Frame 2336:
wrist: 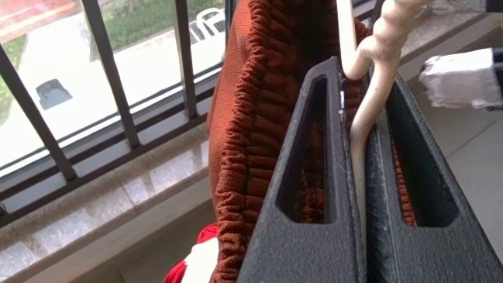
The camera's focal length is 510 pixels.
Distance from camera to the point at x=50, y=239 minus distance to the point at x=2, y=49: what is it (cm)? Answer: about 22.8 centimetres
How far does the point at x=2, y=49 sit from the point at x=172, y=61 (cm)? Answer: about 28.4 centimetres
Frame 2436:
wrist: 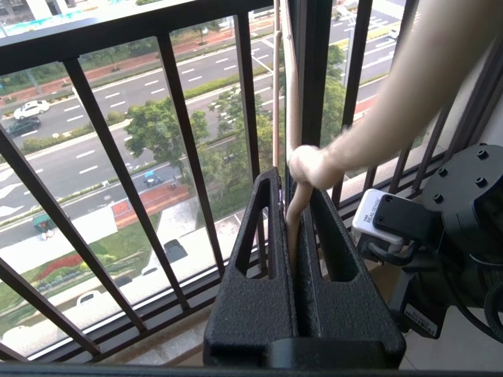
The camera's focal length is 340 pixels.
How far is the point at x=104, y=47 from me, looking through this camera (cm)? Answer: about 42.7 centimetres
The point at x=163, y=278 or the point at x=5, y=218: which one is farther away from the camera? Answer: the point at x=163, y=278
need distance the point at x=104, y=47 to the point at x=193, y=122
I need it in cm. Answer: about 18.7 centimetres
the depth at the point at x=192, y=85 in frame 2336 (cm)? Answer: about 85.2 centimetres
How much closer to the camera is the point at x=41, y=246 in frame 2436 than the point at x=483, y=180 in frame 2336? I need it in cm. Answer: 61.9 centimetres
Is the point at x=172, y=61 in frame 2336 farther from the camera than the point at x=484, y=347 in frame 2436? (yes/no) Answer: no
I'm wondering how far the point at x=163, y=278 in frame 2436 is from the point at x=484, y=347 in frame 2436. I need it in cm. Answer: about 98.8 centimetres
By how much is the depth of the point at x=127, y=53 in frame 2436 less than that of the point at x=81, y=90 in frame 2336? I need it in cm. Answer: 31.8 centimetres
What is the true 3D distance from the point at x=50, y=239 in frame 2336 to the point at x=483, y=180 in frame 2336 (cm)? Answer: about 97.5 centimetres
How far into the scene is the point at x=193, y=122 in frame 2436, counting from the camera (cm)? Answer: about 58.0 centimetres
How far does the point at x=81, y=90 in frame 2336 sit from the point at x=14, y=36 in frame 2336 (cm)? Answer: about 16.1 centimetres
